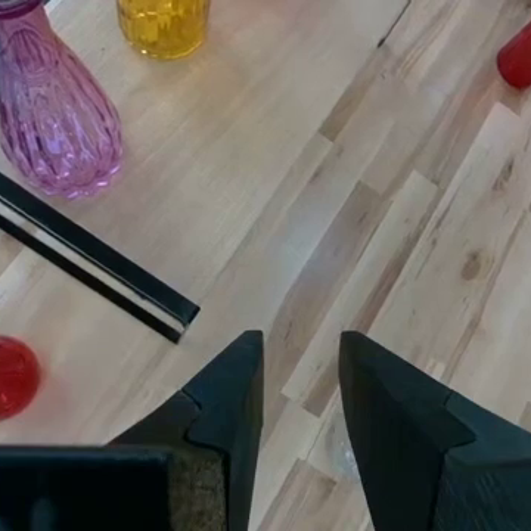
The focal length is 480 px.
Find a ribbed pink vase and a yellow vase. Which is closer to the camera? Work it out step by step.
Ribbed pink vase: pixel (56, 112), depth ≈ 23.8 cm
Yellow vase: pixel (164, 24), depth ≈ 30.2 cm
Comparison: 23.8 < 30.2
Closer: ribbed pink vase
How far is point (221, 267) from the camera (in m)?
0.309
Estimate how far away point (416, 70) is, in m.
0.551
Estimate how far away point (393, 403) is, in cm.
7.3
